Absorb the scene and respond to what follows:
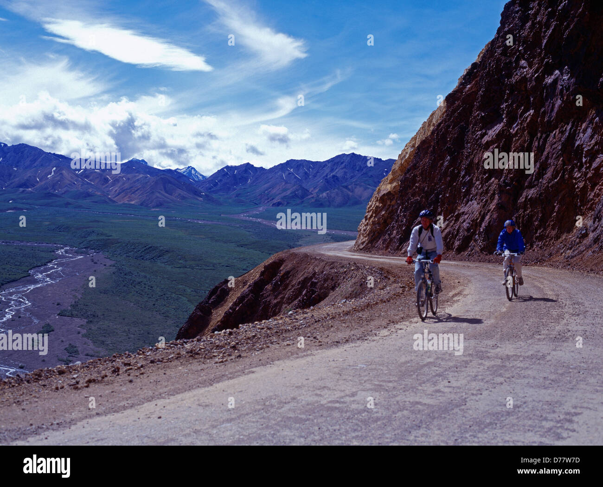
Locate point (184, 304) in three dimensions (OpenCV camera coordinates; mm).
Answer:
(-16156, 8414, 63969)

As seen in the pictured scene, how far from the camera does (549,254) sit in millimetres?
23828

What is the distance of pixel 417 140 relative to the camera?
43.7m

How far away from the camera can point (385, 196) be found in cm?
4378

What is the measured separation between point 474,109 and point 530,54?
5.59m

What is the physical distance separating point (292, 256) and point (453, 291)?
21.5m

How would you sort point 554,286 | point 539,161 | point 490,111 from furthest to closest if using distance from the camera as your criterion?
1. point 490,111
2. point 539,161
3. point 554,286

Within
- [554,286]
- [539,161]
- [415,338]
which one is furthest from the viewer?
[539,161]

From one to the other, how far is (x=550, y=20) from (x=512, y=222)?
2205 centimetres

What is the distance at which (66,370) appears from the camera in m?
8.66

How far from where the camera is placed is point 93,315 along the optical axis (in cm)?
5812

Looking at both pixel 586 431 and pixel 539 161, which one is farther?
pixel 539 161

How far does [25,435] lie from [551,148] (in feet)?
95.5

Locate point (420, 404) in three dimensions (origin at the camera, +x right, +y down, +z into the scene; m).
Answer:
(1.36, 1.84, 5.30)

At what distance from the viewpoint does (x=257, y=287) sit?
34469 millimetres

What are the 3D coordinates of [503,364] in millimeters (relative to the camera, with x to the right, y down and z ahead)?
(2993, 1786, 6855)

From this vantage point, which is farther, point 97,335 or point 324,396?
point 97,335

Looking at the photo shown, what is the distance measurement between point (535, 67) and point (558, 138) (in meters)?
5.96

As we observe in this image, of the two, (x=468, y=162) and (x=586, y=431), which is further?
(x=468, y=162)

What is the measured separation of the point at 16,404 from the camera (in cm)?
661

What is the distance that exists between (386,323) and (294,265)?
23323 mm

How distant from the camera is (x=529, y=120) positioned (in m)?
29.0
